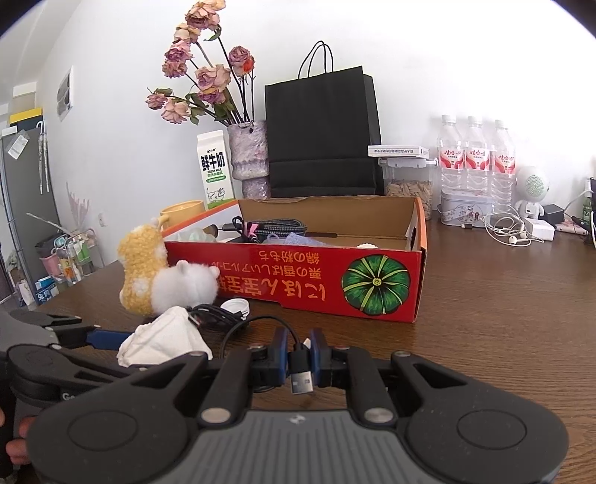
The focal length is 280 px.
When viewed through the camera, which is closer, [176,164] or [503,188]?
[503,188]

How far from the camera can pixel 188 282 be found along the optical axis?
248 mm

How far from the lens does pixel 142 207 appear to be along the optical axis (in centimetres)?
111.6

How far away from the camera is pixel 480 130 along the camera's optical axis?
1.493 ft

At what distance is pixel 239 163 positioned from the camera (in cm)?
65.3

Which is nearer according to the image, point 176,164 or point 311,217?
point 311,217

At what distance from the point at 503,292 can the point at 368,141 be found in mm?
390

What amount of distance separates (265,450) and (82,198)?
208.5 centimetres

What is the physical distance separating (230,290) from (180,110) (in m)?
0.54

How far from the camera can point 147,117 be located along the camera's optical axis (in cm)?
89.0

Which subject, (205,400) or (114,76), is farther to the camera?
(114,76)

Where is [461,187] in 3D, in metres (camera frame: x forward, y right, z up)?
(0.508, 0.351, 0.176)

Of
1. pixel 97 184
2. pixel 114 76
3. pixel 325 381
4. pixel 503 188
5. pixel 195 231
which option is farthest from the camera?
pixel 97 184

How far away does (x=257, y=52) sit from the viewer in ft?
2.00

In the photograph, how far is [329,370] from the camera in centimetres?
8.9

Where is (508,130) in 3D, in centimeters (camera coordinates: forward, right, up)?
(43.2, 47.1, 31.2)

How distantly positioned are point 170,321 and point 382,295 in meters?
0.18

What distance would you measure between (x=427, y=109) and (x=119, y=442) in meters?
0.70

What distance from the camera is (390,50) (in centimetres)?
47.6

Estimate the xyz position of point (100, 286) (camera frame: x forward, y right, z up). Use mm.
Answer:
(390, -344, -30)

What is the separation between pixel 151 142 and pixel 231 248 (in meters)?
0.99

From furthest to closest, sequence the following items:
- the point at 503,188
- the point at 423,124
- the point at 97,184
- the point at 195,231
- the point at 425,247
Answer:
the point at 97,184
the point at 423,124
the point at 503,188
the point at 195,231
the point at 425,247

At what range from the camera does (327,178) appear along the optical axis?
585 mm
